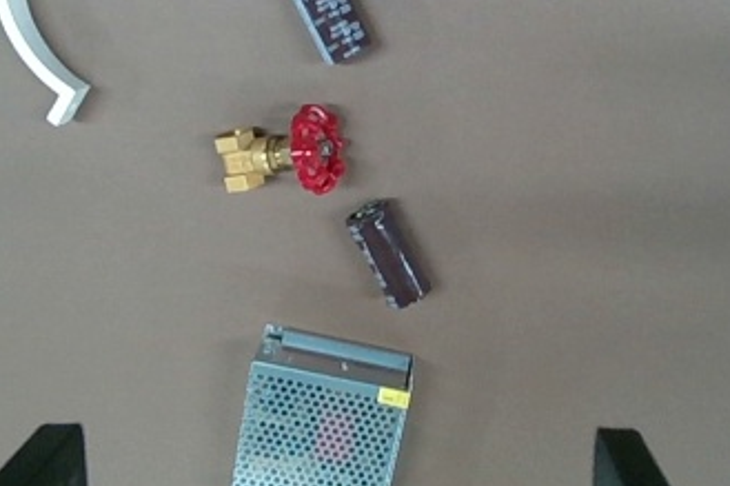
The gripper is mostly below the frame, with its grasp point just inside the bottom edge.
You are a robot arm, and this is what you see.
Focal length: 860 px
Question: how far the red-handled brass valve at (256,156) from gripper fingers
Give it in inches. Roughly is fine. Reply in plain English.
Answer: I'd put it at 14 inches.

